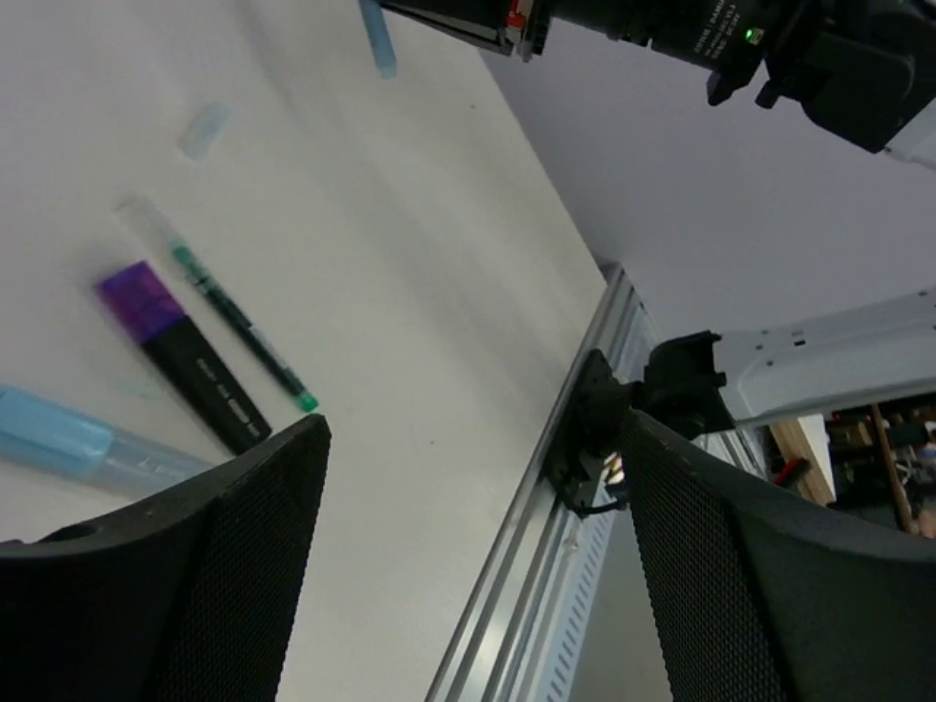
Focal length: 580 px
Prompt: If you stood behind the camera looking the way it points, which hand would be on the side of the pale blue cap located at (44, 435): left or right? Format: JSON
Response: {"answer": "left"}

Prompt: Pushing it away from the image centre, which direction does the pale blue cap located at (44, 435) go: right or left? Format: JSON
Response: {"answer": "left"}

